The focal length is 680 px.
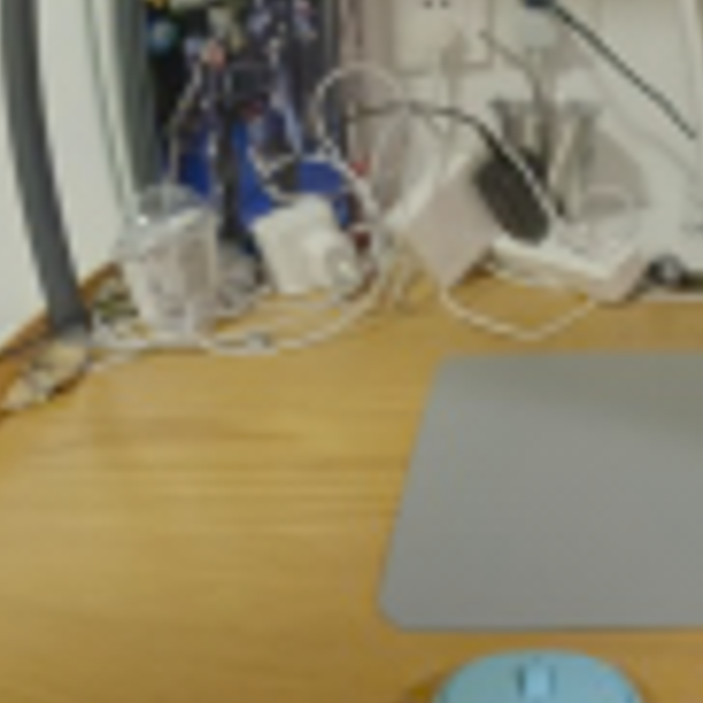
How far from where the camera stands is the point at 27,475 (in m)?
0.391

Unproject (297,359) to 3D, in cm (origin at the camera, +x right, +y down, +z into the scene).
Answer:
(-3.7, 0.4, 45.3)

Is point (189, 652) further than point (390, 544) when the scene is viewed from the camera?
No

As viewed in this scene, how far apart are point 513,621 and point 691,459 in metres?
0.129

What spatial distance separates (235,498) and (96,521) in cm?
8.0

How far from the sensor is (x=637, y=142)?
0.572 m

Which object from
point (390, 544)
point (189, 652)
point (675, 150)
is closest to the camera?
point (189, 652)

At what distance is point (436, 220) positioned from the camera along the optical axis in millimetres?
490

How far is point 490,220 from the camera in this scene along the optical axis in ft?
1.681

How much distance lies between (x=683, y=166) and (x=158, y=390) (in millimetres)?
492

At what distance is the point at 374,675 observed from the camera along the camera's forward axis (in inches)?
8.52

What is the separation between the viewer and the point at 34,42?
44.6cm

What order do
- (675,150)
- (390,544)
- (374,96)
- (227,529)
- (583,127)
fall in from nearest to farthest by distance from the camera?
(390,544)
(227,529)
(583,127)
(675,150)
(374,96)

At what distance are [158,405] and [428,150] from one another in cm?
35.7

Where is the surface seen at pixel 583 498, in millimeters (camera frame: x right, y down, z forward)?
(100, 63, 276)

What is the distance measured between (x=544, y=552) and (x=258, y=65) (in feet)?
1.565

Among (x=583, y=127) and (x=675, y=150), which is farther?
(x=675, y=150)

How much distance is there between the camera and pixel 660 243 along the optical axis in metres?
0.509

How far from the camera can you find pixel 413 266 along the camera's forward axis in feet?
1.794

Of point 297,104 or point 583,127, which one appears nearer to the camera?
point 583,127

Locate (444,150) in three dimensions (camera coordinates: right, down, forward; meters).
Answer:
(0.079, -0.193, 0.624)

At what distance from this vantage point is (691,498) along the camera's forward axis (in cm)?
26.2

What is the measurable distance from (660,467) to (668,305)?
0.648ft
